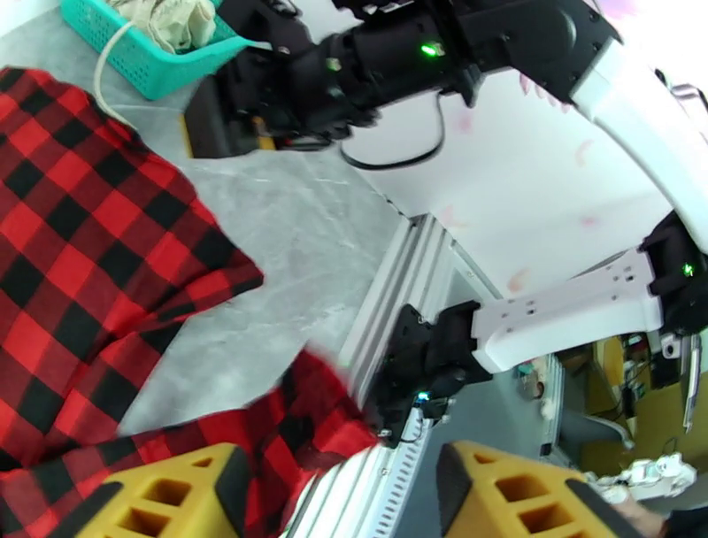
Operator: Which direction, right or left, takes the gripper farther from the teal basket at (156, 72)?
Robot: right
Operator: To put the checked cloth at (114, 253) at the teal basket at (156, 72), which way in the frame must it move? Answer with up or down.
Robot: up
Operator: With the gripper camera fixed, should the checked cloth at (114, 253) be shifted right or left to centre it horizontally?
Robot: right
